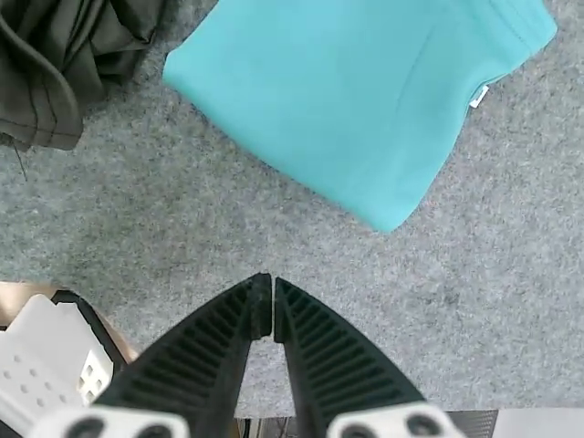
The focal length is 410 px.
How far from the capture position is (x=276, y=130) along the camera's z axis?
0.655ft

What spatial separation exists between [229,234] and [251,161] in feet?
0.154

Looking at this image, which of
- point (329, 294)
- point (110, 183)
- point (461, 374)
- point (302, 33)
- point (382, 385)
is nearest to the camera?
point (382, 385)

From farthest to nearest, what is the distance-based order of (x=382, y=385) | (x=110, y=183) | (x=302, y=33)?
1. (x=110, y=183)
2. (x=302, y=33)
3. (x=382, y=385)

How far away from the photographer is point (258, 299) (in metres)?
0.122

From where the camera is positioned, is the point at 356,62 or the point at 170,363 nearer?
the point at 170,363

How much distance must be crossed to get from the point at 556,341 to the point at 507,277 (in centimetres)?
9.2

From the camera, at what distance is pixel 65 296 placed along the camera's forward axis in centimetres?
24.2

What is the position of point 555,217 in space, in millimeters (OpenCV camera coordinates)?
(197, -2, 321)

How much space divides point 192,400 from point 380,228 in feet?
0.552

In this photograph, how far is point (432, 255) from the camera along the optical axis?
30.2cm

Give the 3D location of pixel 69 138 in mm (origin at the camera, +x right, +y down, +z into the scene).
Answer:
(-101, -36, 181)

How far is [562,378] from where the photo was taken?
37.5cm

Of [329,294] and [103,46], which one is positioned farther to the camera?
[329,294]

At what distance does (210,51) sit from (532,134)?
0.234 metres

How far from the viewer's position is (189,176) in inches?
9.51

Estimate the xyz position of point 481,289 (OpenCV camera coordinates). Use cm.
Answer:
(14.0, 5.5, 32.2)

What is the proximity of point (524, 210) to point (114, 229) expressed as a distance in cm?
28.6

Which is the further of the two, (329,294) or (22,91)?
(329,294)

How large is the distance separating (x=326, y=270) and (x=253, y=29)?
6.26 inches

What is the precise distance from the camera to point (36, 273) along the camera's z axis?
232mm

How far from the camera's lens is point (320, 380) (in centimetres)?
8.9

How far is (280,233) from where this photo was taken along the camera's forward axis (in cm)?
26.6
